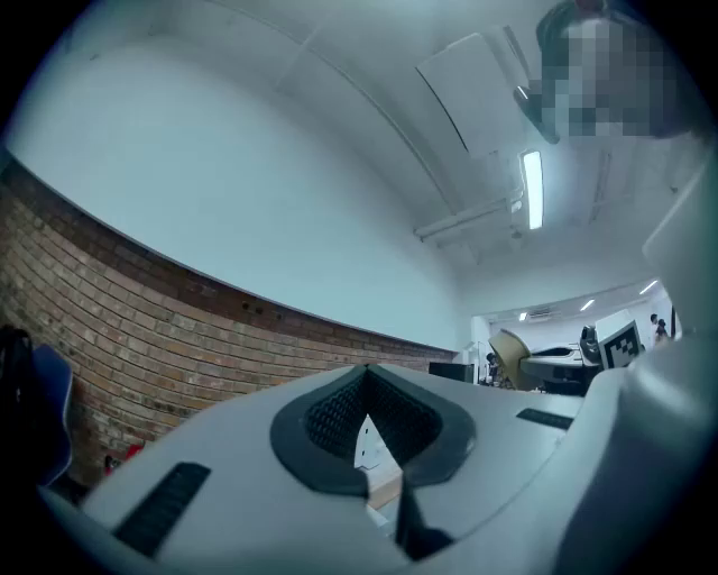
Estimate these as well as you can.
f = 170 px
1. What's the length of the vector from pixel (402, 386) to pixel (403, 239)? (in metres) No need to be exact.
1.9
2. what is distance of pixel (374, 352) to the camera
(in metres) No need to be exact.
1.4
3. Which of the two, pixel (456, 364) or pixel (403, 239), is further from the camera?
pixel (403, 239)
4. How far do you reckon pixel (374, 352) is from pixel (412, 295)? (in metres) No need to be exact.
0.7
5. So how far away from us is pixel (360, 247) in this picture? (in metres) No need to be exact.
1.3
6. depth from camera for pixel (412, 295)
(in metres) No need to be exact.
1.8
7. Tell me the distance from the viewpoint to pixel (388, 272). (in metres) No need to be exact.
1.5
